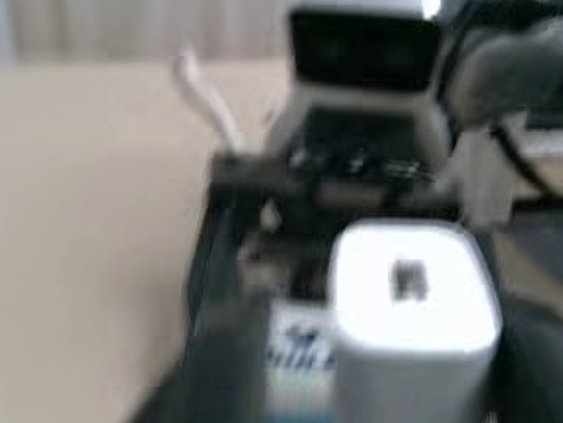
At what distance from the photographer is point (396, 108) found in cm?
20.3

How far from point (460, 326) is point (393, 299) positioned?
0.011m

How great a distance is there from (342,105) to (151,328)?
0.337 feet

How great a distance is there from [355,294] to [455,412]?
0.87 inches

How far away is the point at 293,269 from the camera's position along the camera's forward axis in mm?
208

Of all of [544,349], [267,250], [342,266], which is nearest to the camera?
[544,349]

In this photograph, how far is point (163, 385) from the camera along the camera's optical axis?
77 mm

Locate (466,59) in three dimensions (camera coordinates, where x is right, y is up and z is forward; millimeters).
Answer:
(74, 61, 253)

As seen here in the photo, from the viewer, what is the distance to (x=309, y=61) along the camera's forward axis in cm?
18.5

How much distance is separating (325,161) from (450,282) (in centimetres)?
10.3

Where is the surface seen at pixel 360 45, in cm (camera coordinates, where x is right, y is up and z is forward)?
(2.1, 4.5, 17.2)

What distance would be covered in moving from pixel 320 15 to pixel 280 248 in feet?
0.256

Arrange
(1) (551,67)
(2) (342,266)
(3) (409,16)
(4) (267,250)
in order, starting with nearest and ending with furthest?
(2) (342,266), (3) (409,16), (4) (267,250), (1) (551,67)

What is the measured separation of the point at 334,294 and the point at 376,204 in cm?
10.1

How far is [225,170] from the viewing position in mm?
198

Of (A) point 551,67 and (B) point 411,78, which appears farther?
(A) point 551,67

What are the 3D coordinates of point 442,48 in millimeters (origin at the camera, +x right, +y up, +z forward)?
(44, 45, 173)

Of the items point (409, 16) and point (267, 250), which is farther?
point (267, 250)

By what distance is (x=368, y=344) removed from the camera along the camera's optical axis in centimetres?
8.4

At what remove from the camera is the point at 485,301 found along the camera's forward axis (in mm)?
88

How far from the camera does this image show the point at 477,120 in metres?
0.276

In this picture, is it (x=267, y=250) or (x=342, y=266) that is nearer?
(x=342, y=266)

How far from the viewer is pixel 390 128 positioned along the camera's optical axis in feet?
0.656
